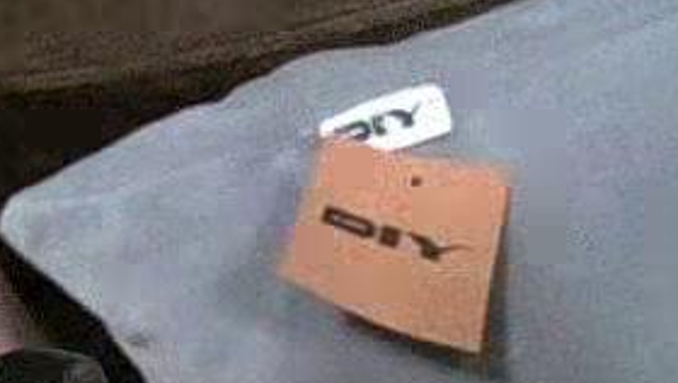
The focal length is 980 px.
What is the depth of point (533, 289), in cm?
21.9
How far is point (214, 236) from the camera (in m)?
0.225
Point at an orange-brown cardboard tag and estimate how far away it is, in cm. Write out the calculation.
Pixel: (395, 241)
Opposite edges: (296, 226), (496, 261)
Apparent size = sqrt((496 - 296)**2 + (261 - 226)**2) = 203 px
True size ~ 4.4 cm
Distance = focal length * true size / apparent size = 980 * 4.4 / 203 = 21.2 cm
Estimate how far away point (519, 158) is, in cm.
21.8
